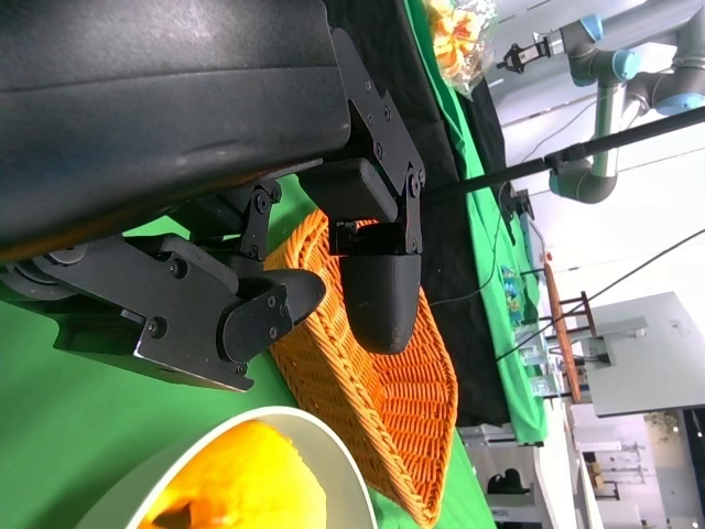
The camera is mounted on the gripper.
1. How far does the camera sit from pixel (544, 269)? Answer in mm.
From the lens, pixel (544, 269) is about 1291 mm away.
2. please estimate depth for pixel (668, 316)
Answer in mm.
Pixel (668, 316) lies at roughly 1431 mm from the camera.
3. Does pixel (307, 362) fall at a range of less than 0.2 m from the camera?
No.
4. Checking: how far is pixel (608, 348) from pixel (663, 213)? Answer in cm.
The distance of pixel (608, 348) from pixel (663, 213) is about 65.7 cm.
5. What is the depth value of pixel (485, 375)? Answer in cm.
Looking through the camera, pixel (485, 375) is about 99.7 cm away.
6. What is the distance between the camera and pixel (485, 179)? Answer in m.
Pixel (485, 179) is at a depth of 0.779 m.
